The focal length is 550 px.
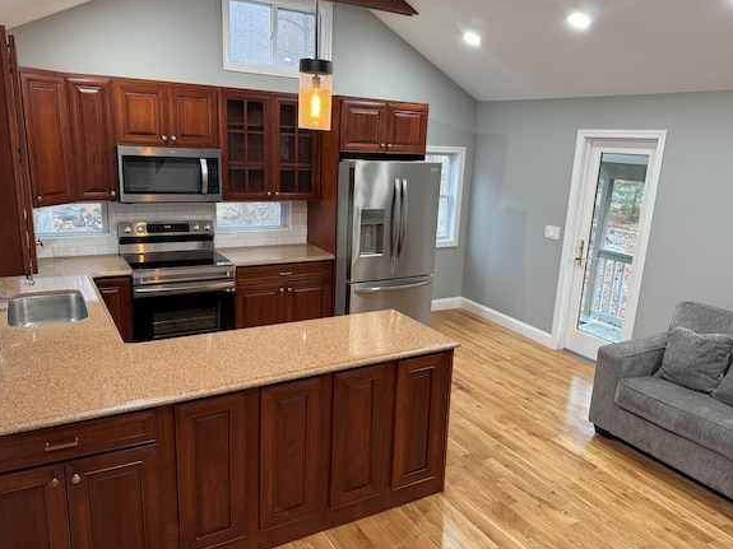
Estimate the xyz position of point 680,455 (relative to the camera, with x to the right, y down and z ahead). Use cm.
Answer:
(189, 109, 328)

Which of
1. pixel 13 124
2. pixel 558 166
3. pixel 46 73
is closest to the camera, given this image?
pixel 13 124

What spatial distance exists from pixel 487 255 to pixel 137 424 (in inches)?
185

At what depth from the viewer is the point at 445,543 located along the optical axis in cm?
270

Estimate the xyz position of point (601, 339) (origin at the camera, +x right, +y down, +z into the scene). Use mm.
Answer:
(2149, 595, 5009)

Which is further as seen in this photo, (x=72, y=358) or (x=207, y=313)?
(x=207, y=313)

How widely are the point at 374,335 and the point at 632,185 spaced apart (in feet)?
10.0

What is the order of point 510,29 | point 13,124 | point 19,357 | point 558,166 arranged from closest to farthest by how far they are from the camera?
point 13,124
point 19,357
point 510,29
point 558,166

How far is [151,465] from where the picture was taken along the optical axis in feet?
7.26

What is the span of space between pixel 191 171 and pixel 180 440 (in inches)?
105

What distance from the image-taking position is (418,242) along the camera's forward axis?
4979mm

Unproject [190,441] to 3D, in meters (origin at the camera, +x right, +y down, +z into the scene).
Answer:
(-0.72, 0.68, 2.28)

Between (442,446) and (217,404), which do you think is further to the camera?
(442,446)

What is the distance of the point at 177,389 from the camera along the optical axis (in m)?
2.17

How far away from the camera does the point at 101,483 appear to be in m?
2.13

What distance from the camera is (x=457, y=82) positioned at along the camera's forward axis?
19.5ft

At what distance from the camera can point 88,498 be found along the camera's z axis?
83.4 inches

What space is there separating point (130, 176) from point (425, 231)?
246cm

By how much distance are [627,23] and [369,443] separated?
3.18 meters

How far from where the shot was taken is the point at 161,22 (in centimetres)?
441

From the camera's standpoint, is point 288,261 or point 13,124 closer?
point 13,124

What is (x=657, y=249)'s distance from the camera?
14.4ft

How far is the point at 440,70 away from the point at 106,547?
5.20 metres
